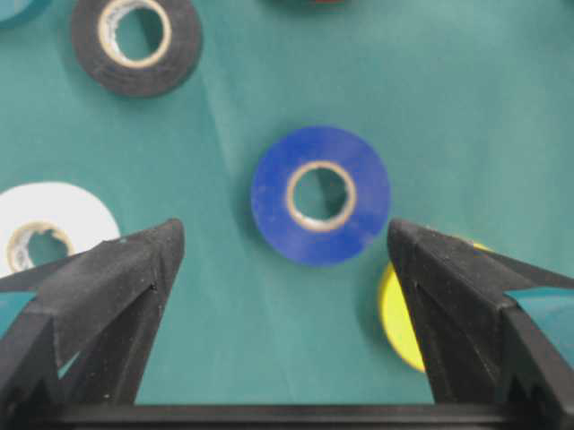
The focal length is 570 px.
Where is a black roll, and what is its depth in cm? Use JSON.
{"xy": [180, 53], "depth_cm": 29.9}
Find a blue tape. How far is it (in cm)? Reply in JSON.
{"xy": [270, 197], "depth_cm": 30.8}
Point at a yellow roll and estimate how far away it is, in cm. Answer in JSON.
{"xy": [395, 313], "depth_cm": 31.1}
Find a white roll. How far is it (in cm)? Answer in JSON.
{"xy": [72, 210], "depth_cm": 30.5}
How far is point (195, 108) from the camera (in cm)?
31.9
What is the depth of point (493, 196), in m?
0.324
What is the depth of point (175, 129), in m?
0.320
